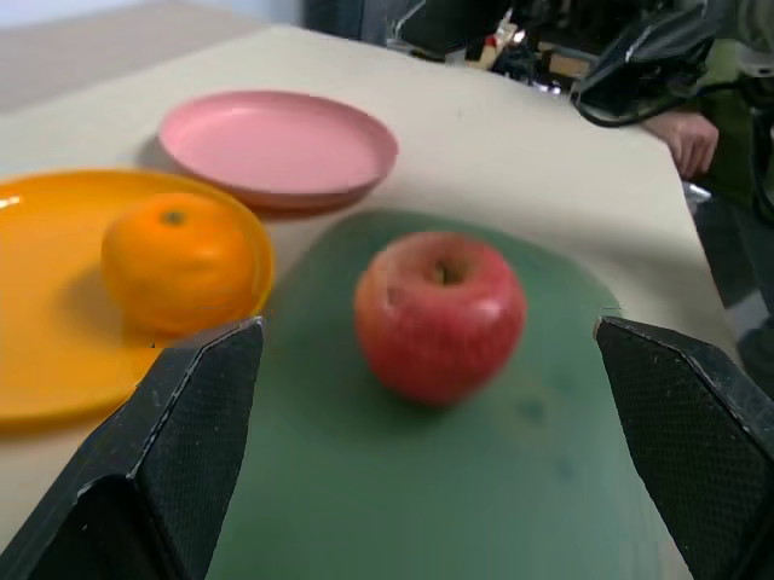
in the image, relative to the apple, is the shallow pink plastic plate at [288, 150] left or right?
Left.
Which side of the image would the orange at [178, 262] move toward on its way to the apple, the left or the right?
Right.
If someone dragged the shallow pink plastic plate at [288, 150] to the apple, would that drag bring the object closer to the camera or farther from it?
Closer.
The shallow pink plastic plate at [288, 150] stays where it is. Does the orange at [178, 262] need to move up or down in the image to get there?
Up.
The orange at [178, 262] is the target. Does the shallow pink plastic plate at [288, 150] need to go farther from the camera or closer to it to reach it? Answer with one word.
Closer.
